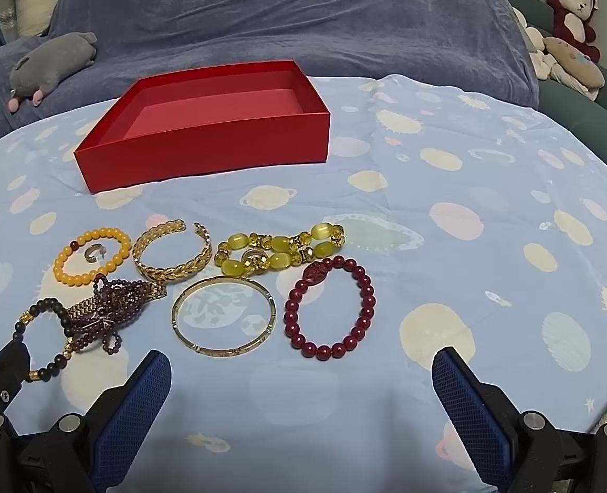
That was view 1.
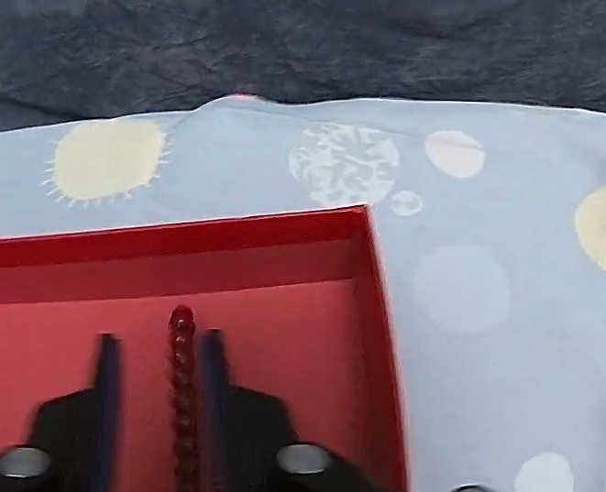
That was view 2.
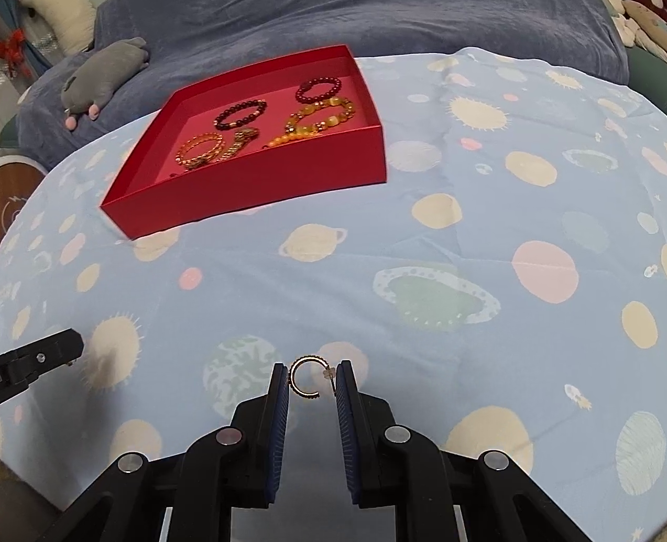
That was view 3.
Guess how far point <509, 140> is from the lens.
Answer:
Roughly 24.9 cm.
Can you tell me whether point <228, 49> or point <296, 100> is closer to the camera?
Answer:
Point <296, 100> is in front.
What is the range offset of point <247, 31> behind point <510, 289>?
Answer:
Looks like 75.6 cm.
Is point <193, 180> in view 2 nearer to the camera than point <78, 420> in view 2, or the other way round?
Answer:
Looks like point <78, 420> in view 2.
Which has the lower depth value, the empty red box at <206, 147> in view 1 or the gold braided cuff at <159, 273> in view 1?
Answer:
The gold braided cuff, I think.
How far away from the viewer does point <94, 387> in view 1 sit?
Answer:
That's 14.2 cm.
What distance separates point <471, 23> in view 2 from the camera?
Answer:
It's about 64.4 cm away.
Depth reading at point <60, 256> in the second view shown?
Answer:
Somewhere near 19.7 cm.
